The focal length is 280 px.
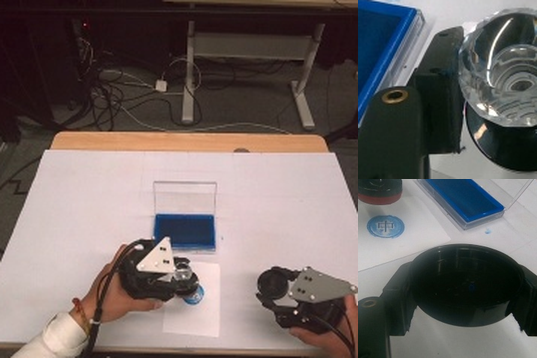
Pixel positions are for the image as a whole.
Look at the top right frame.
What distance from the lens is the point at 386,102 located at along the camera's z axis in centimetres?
7.8

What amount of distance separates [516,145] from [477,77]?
1.19 inches

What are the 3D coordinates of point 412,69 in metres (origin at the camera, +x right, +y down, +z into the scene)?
(-0.023, -0.014, 0.199)

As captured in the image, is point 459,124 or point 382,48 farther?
point 382,48

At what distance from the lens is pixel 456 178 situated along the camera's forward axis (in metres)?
0.162

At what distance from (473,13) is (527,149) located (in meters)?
0.133

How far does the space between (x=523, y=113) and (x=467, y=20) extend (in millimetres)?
134

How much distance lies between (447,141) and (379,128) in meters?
0.026

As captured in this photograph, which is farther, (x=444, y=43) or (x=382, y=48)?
(x=382, y=48)

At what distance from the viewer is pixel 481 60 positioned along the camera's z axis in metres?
0.095

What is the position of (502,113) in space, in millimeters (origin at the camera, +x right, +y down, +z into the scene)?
(17, 7, 87)

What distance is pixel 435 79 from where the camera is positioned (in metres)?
0.082

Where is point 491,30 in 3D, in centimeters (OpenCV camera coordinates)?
(1.6, -2.1, 9.9)

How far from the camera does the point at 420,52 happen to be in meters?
0.203

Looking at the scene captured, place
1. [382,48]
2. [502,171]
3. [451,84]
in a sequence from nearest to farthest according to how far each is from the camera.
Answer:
[451,84], [502,171], [382,48]

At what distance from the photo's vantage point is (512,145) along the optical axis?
0.331 feet

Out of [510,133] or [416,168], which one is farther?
[510,133]

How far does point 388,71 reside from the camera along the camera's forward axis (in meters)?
0.188

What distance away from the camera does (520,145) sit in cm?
10.1

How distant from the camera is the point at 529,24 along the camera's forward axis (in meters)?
0.097

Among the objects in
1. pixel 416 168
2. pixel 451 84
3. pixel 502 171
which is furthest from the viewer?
pixel 502 171

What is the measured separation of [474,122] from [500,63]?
2.5cm
